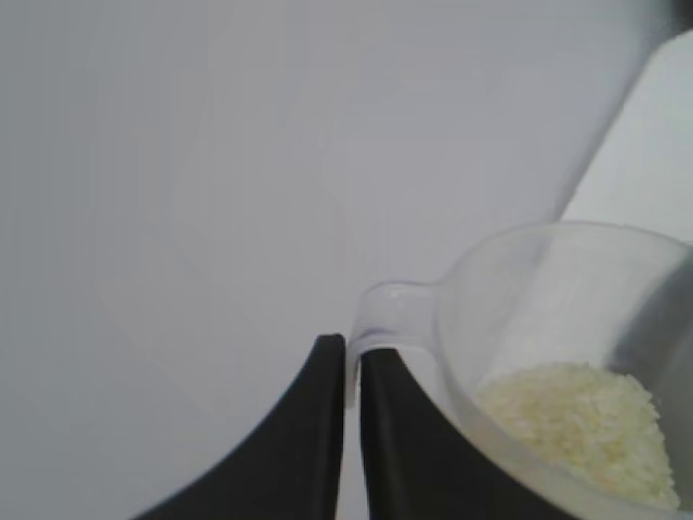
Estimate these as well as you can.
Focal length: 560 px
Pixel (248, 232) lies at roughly 416 millimeters from the camera.
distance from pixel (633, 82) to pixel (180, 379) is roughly 586 millimeters
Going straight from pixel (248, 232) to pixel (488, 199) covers 226 millimeters.
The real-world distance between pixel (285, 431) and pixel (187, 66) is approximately 399 millimeters.
